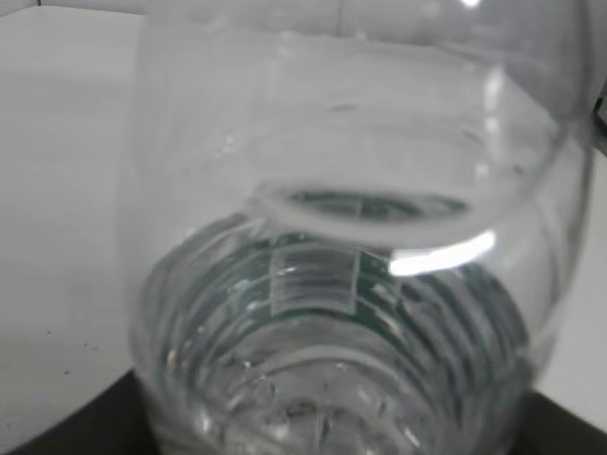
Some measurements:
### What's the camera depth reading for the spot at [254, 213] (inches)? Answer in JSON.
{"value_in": 9.9}

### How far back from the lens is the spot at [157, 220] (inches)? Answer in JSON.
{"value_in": 9.4}

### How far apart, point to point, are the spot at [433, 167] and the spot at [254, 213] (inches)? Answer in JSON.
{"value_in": 5.7}

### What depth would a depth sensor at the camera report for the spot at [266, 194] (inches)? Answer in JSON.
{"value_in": 10.7}

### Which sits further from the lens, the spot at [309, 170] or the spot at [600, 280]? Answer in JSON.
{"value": "spot at [309, 170]"}

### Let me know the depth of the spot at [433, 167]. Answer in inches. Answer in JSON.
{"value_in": 12.9}

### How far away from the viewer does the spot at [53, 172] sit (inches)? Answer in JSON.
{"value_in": 10.6}

